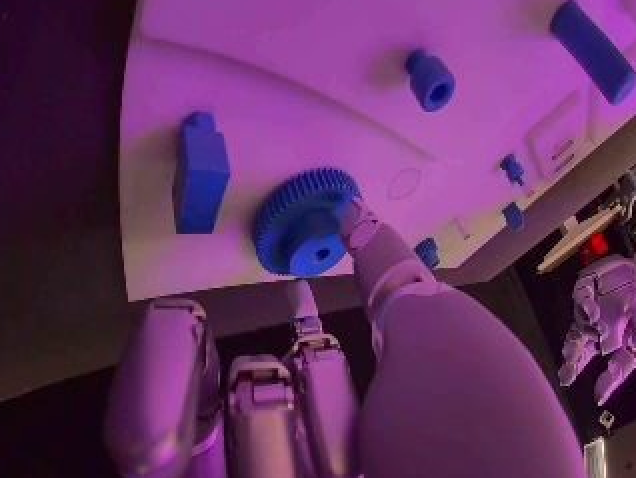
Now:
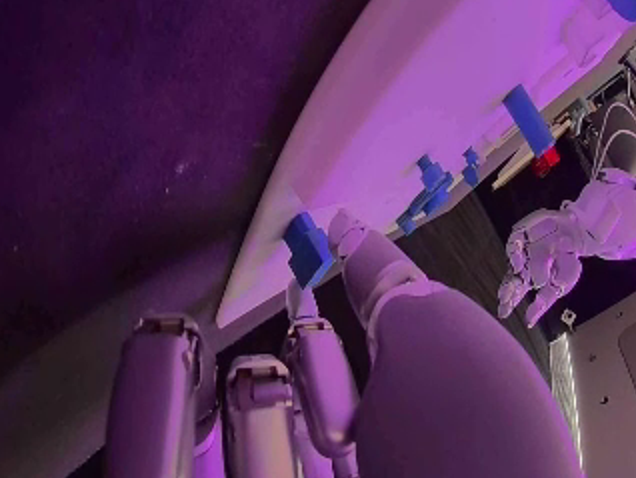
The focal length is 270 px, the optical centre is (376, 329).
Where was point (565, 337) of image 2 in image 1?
[601, 440]
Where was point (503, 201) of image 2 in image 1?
[547, 290]
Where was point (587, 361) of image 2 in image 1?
[623, 468]
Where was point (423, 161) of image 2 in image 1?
[413, 61]
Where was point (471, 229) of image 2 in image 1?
[512, 314]
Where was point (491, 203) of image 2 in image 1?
[534, 291]
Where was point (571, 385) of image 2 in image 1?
out of view
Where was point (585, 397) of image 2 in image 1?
out of view
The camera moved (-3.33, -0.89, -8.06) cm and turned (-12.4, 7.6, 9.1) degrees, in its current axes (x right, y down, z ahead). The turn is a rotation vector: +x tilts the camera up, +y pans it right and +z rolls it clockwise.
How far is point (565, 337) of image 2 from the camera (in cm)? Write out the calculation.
Match in image 1: (601, 440)
Lens distortion: too large to triangulate
Depth ≈ 251.4 cm
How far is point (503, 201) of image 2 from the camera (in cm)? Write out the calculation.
Match in image 1: (547, 290)
Lens distortion: too large to triangulate
Depth ≈ 246.8 cm
